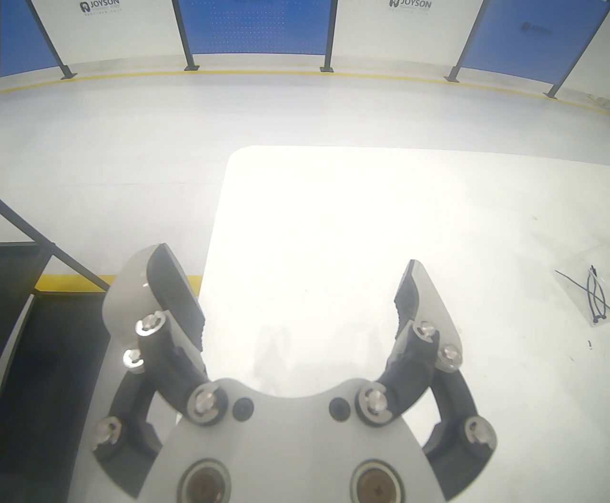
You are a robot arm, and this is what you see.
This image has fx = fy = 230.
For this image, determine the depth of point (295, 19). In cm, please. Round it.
203 cm.
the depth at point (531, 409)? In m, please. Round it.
0.21 m.
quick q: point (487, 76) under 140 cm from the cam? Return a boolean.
False
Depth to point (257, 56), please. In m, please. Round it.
2.29 m.
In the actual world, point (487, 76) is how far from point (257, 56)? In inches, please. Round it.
103 in.
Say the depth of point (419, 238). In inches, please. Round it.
13 in.
